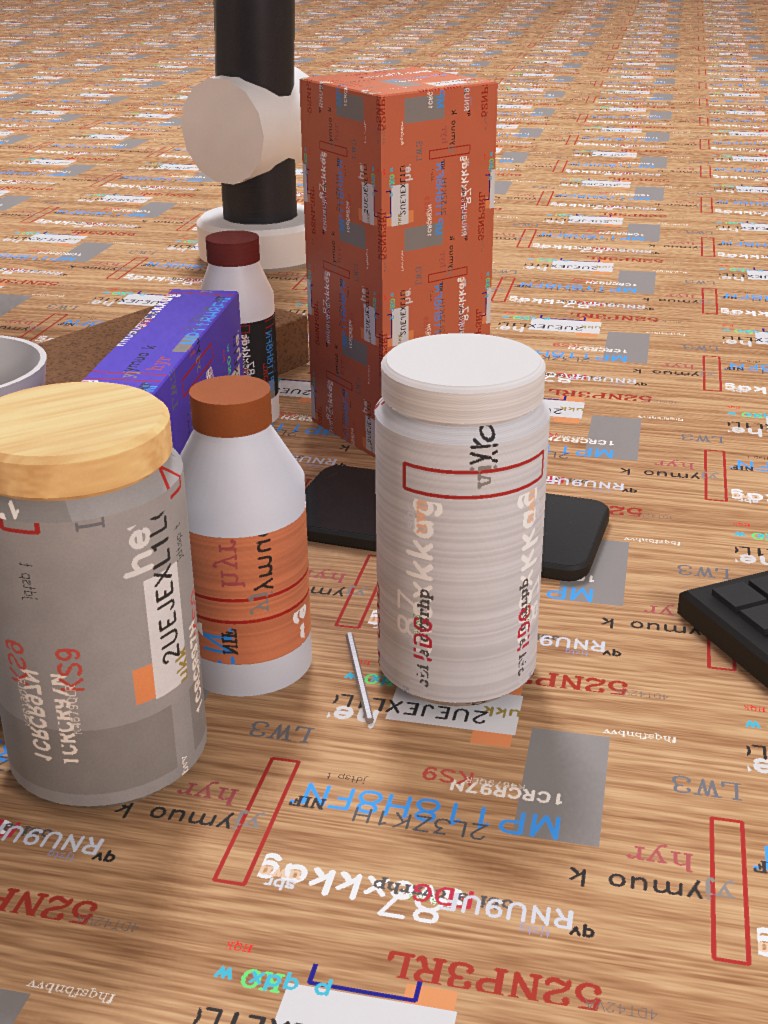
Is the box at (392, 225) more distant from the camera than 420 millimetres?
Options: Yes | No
Yes
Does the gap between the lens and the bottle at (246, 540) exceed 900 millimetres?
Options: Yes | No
No
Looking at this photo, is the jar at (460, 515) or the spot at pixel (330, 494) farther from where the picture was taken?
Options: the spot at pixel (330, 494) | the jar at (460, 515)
the spot at pixel (330, 494)
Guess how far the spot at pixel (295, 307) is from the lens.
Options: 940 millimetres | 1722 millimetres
940 millimetres
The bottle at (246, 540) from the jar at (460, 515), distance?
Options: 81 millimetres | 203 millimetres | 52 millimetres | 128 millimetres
81 millimetres
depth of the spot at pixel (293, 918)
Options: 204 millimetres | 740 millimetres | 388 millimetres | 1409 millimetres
388 millimetres
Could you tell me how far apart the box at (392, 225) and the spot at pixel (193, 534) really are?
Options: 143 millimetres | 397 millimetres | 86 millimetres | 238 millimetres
238 millimetres
